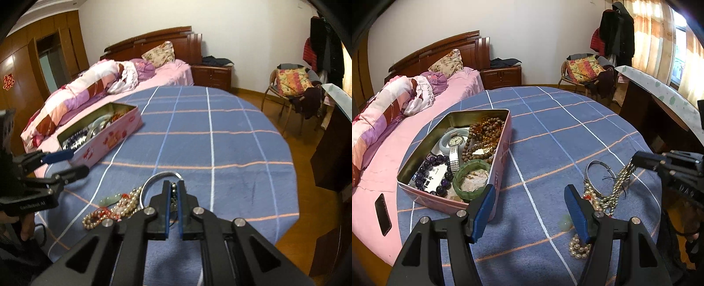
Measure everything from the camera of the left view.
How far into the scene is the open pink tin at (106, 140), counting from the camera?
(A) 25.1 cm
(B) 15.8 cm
A
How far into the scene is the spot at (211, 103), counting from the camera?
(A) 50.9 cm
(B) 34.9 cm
B
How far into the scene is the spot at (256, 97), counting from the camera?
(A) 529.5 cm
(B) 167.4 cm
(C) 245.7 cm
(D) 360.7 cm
B
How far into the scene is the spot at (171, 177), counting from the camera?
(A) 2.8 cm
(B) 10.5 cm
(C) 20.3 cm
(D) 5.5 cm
C
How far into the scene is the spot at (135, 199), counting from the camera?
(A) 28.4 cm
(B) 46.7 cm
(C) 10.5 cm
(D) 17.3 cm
D
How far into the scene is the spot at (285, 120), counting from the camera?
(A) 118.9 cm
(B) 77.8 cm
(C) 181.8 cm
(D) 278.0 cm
A
